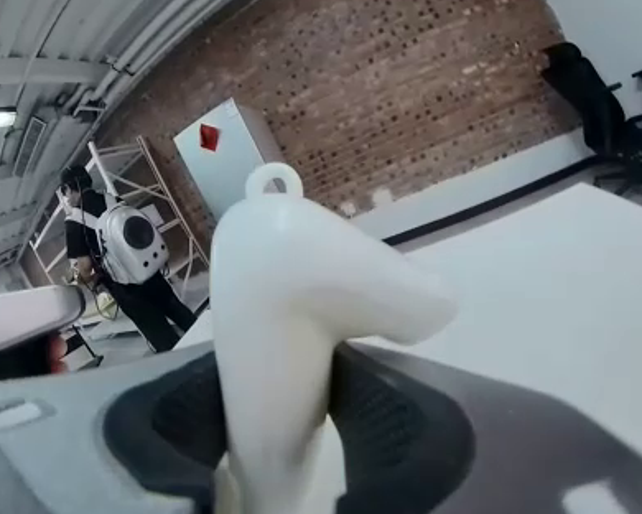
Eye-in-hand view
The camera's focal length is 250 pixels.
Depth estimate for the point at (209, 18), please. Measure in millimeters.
1371 mm.
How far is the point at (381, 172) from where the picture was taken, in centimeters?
185.5 cm.
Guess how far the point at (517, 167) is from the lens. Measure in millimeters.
1614 mm.
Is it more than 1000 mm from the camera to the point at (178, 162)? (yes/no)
Yes.
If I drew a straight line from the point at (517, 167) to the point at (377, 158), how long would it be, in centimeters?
114.0 cm.
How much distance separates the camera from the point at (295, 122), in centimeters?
176.2 cm.
